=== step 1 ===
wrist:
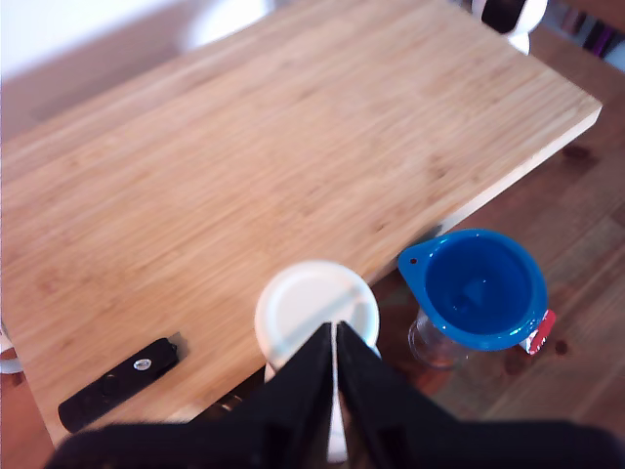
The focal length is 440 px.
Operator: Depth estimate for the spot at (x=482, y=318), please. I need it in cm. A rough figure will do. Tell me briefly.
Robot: 30 centimetres, roughly.
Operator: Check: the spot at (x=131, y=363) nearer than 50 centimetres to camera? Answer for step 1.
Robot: yes
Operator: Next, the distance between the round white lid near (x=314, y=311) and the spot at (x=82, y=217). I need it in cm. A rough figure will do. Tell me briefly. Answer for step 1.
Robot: Estimated: 25 centimetres.
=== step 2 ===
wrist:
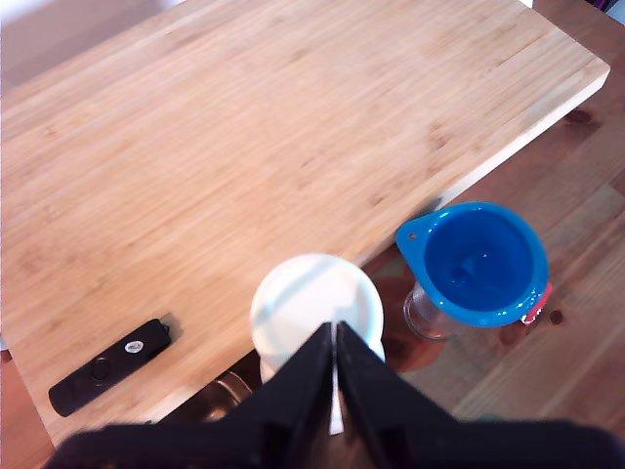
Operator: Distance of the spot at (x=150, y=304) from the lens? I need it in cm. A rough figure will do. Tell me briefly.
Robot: It's about 27 centimetres away.
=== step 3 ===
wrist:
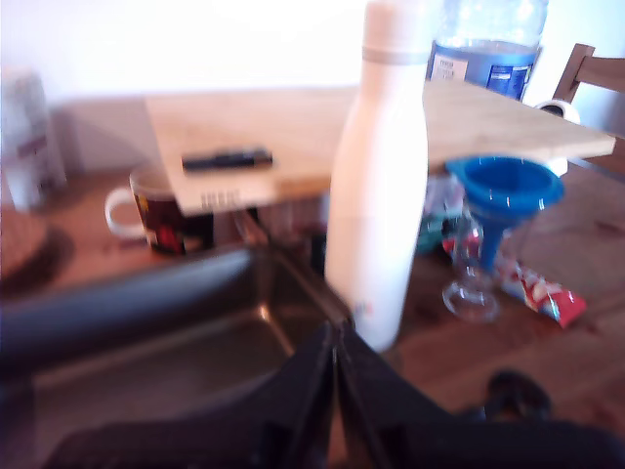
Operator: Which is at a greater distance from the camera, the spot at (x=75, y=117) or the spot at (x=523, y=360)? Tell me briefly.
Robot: The spot at (x=75, y=117), by depth.
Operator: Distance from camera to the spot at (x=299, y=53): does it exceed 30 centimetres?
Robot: yes
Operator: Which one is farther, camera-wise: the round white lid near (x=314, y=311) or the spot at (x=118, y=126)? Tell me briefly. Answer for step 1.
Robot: It's the spot at (x=118, y=126).
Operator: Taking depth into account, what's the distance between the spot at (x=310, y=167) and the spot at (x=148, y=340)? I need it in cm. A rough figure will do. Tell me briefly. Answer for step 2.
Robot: Around 16 centimetres.
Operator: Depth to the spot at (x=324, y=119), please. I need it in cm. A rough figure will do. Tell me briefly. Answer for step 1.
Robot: Close to 37 centimetres.
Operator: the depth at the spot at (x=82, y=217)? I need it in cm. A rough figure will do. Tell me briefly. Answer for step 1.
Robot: Around 33 centimetres.
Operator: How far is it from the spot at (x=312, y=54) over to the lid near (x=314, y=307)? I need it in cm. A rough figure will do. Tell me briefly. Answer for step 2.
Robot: The distance is about 28 centimetres.
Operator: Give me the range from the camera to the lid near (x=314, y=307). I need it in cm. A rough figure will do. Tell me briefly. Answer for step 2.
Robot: About 14 centimetres from the camera.
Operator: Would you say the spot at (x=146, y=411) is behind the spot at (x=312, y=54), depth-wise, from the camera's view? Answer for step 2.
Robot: no
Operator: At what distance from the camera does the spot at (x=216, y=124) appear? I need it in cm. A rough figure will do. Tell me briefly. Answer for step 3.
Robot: Depth: 46 centimetres.
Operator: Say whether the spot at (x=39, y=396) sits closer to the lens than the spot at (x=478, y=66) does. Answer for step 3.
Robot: yes
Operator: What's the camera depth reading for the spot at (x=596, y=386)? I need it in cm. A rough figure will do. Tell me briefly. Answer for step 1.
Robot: Approximately 39 centimetres.
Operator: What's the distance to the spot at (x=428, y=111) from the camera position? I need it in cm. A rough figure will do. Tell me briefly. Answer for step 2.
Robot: Close to 33 centimetres.
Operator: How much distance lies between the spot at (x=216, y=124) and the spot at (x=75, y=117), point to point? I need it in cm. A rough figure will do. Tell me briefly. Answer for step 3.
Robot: Roughly 27 centimetres.
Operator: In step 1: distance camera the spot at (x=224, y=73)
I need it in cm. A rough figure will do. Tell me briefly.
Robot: Its depth is about 40 centimetres.
